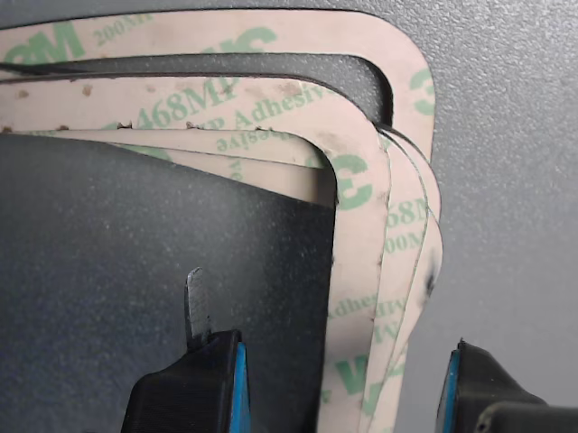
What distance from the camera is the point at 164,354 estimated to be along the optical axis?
7.22 inches

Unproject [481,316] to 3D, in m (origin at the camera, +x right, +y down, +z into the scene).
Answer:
(0.056, 0.026, 0.182)

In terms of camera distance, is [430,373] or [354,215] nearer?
[354,215]

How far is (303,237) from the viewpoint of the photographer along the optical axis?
168 mm

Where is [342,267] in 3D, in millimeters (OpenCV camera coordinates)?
(9, 8, 137)

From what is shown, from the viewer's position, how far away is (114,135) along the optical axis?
0.412ft

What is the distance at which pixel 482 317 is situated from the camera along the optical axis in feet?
0.600

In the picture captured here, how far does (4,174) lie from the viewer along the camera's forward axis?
154mm

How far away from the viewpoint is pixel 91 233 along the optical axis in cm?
16.4

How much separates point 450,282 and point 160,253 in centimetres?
8.3

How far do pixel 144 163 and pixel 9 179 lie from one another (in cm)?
4.1

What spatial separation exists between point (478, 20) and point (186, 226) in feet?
0.310

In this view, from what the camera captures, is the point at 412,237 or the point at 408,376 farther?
the point at 408,376

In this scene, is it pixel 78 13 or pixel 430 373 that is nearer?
pixel 78 13

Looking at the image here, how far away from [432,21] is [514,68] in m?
0.026

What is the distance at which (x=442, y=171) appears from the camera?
0.162 metres

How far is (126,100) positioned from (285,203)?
0.058 meters

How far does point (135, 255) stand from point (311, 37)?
0.076m

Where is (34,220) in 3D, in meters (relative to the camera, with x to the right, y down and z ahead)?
(-0.075, -0.003, 0.161)

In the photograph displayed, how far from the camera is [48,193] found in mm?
158

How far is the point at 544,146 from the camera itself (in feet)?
0.524
